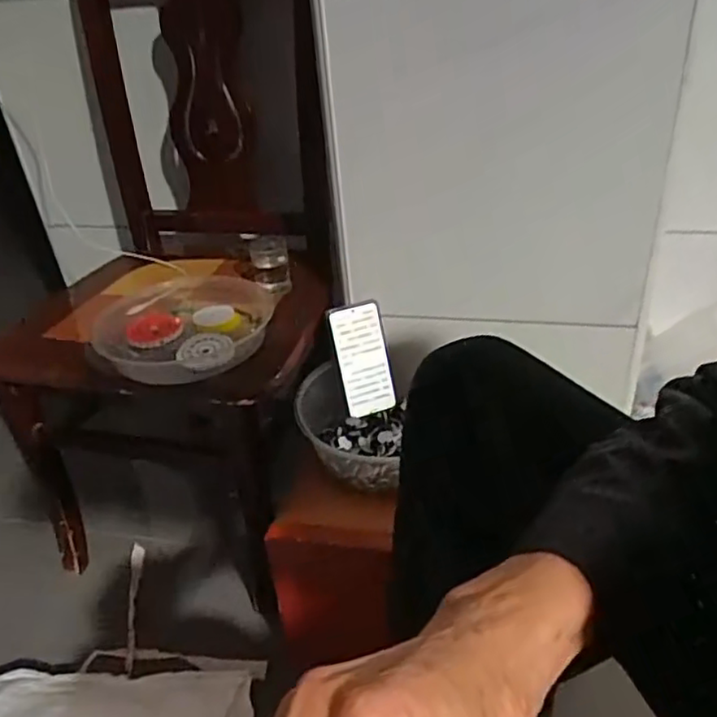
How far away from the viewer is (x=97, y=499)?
3.399ft

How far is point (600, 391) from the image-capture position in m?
0.902

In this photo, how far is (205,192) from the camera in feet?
3.802

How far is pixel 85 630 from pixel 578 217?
1.033m

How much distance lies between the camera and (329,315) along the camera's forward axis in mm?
878

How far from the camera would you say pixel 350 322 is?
896mm

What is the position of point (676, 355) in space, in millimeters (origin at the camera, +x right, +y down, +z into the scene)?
(498, -5, 1021)

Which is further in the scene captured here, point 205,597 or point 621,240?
point 205,597

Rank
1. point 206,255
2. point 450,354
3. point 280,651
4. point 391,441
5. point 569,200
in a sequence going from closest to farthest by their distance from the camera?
point 450,354 → point 569,200 → point 391,441 → point 280,651 → point 206,255

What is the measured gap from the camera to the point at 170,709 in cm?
77.5

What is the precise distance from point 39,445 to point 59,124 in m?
0.457

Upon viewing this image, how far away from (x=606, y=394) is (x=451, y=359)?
41.6 centimetres

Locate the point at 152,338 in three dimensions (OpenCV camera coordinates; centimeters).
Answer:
(-26.9, -2.6, 85.3)

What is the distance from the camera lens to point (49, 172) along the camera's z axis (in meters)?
1.034

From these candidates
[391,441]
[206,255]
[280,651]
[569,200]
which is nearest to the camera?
[569,200]

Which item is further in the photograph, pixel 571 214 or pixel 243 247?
pixel 243 247

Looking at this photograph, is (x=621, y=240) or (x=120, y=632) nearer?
(x=621, y=240)

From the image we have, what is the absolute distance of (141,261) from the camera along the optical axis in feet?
3.458

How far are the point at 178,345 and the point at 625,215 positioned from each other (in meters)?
0.575

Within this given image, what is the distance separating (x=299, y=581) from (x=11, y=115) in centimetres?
81.7

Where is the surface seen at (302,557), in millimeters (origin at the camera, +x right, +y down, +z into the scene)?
(-67, 237, 780)

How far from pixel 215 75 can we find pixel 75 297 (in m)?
0.484

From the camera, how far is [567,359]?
2.887ft
